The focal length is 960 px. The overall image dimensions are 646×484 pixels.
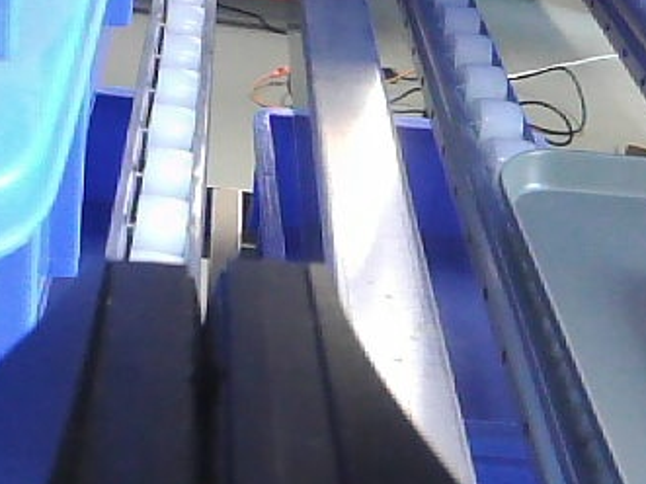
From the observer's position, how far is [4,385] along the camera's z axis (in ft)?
0.282

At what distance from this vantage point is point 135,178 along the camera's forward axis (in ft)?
1.411

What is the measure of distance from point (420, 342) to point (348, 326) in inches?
10.46

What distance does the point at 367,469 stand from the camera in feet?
0.269

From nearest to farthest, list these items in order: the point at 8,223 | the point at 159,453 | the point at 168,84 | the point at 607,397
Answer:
the point at 159,453, the point at 8,223, the point at 607,397, the point at 168,84

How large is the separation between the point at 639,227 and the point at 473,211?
0.230ft

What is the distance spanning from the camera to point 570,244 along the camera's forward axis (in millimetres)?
444

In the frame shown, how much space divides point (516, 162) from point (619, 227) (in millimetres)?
52

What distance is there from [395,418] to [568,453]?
0.285 metres

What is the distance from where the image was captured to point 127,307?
103 millimetres

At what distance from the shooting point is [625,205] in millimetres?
473

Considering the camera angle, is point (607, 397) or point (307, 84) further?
point (307, 84)

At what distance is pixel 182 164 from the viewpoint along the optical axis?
0.442m

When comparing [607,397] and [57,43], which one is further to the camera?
[607,397]

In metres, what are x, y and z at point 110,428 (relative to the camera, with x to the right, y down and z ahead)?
(-0.018, 0.016, 0.085)

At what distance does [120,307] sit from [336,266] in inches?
11.02

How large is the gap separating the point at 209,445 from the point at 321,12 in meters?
0.500

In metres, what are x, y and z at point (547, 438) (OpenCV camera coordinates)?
(0.077, 0.067, 0.371)

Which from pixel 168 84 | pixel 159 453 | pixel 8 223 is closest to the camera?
pixel 159 453

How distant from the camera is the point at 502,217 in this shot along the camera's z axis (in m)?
0.457

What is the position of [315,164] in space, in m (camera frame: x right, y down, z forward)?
(-0.003, -0.035, 0.446)

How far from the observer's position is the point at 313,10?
563mm

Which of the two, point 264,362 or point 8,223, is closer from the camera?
point 264,362
